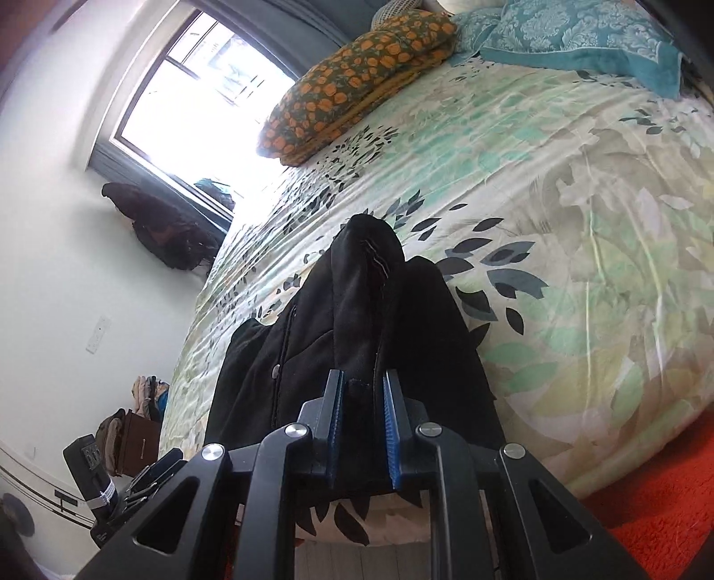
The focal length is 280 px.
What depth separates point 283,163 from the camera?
1.04 metres

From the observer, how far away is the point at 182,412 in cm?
59.1

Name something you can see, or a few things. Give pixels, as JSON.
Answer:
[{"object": "pants", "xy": [357, 321]}, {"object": "bright window", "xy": [201, 89]}]

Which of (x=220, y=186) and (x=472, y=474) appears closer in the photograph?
(x=472, y=474)

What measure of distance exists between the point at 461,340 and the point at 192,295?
2802 millimetres

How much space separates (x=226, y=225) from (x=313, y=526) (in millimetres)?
3065

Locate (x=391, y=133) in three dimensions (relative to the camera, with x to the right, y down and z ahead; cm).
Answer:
(7.7, -44.8, 60.5)

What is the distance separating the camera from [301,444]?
2.89 inches

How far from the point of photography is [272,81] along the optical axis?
6.062ft

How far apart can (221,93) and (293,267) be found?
272.7cm

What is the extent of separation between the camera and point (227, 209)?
9.193 ft

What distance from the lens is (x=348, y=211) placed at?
0.48 m

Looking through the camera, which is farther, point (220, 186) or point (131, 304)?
point (220, 186)

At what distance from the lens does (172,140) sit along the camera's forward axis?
210.1cm

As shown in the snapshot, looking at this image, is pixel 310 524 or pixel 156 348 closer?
pixel 310 524

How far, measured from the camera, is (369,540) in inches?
6.81

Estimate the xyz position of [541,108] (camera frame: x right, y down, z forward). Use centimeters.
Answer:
(26.6, -29.5, 26.0)

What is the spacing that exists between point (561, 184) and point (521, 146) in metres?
0.11
